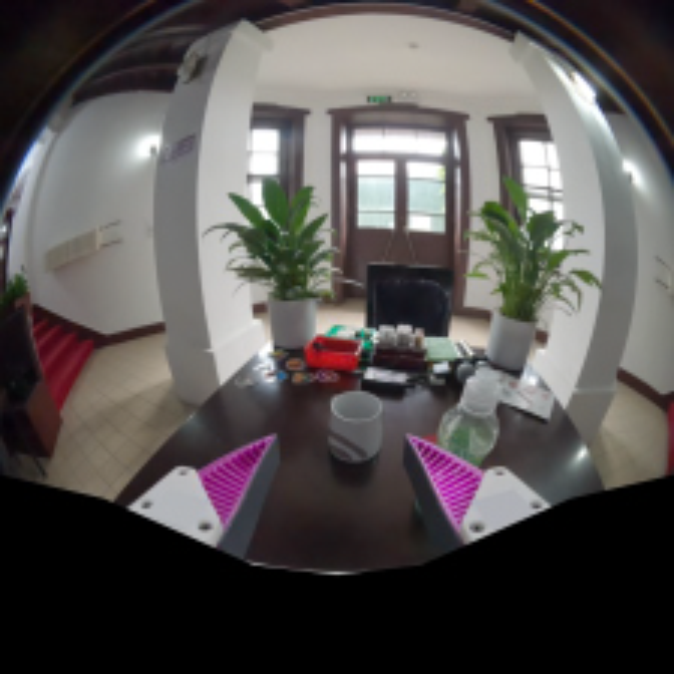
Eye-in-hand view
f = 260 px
Q1. From this vantage point, how far off is the white cup at x=356, y=428?
A1. ~15.0 inches

Q2. 2 inches wide hole, the white cup at x=356, y=428 pass or not
True or false?
A2. false

